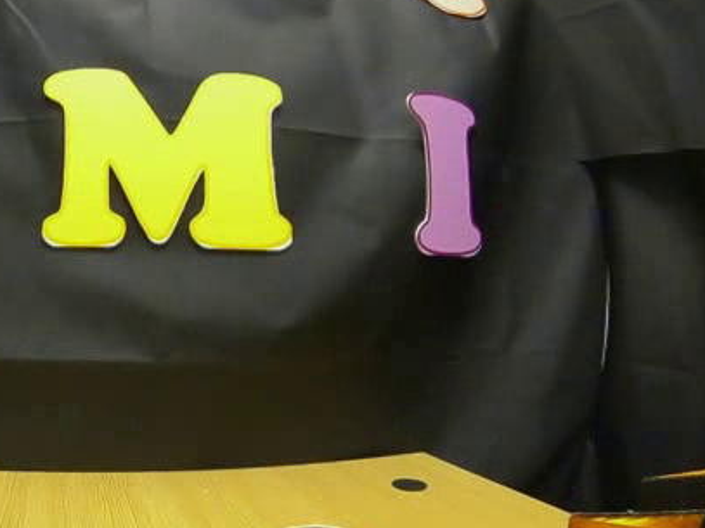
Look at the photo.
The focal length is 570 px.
From where the picture was taken, pixel (257,32) is about 34 inches away.
The distance of pixel (458,328) from pixel (303,487) is about 16 inches.
Between pixel (272,397) and pixel (303,487), the more distant from the lens is pixel (272,397).
Out of pixel (458,328) and pixel (329,369), the one further from the camera is pixel (458,328).
